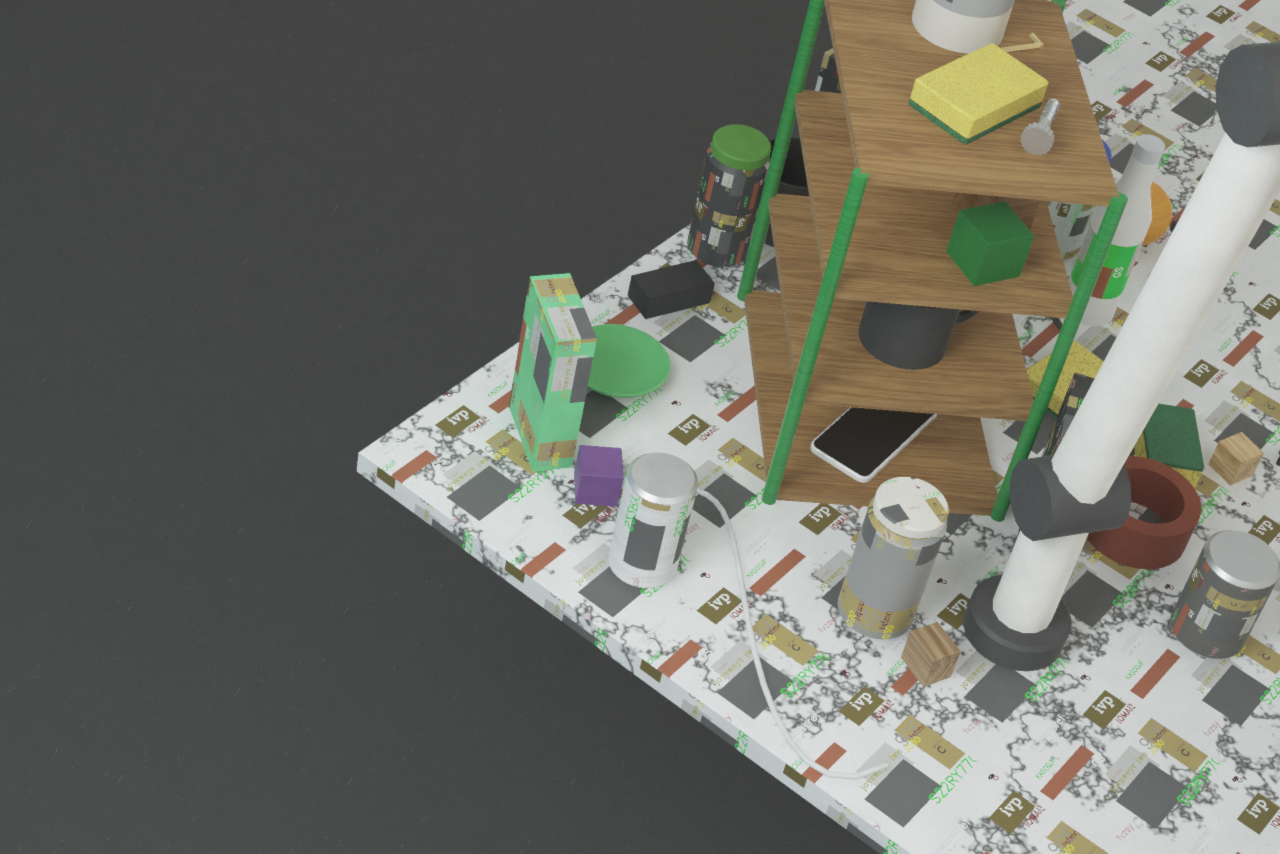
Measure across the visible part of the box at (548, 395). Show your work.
Actual size: about 19.7 cm
Opposite edges: (536, 470), (568, 273)
Size in pixels = sqrt((568 - 536)^2 + (470 - 273)^2) = 200 px
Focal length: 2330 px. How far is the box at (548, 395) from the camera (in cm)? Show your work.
Depth = focal length * actual size / size in pixels = 2330 * 19.7 / 200 = 229.5 cm
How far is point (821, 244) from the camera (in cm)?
214.7
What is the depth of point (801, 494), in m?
2.29
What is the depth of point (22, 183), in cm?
341.8
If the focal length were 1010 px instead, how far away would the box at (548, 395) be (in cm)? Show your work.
Depth = focal length * actual size / size in pixels = 1010 * 19.7 / 200 = 99.5 cm
